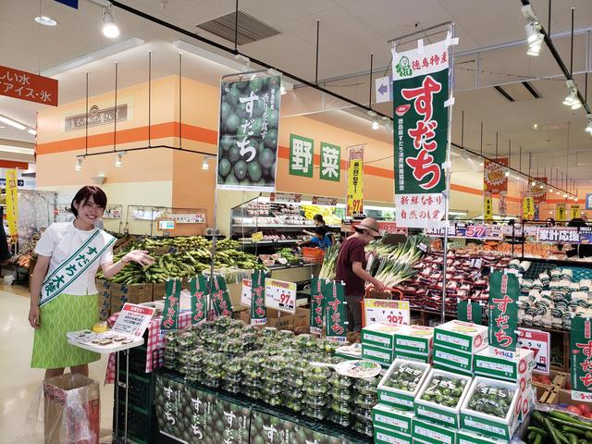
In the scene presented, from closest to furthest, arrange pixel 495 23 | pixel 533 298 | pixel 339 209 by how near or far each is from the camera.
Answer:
pixel 533 298 → pixel 495 23 → pixel 339 209

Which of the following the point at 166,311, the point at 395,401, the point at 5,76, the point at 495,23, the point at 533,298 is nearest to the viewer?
the point at 395,401

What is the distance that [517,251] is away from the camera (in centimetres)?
665

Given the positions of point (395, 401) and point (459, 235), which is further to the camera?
point (459, 235)

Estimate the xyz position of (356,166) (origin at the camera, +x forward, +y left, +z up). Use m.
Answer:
(9.85, -1.38, 1.26)

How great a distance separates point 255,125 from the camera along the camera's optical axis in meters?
3.36

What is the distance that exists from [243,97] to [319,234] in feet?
21.2

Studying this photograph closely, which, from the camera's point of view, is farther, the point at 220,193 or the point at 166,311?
the point at 220,193

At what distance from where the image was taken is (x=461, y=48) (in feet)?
25.9

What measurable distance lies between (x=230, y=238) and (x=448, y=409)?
26.2ft

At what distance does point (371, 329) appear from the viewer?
2.44 metres

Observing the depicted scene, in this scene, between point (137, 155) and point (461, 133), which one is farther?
point (461, 133)

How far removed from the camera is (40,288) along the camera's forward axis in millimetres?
3213

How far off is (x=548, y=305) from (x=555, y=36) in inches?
210

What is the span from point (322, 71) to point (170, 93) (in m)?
3.38

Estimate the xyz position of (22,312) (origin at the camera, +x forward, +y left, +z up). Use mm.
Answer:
(7684, 4870, -1607)

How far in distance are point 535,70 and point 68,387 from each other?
931 cm

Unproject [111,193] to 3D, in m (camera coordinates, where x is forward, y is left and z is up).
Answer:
(11.07, 4.74, 0.72)

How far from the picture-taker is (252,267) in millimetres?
7391

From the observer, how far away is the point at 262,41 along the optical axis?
300 inches

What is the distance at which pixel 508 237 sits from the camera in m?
6.94

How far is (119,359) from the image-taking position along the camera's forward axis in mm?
3227

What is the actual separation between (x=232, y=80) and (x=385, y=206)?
1290 centimetres
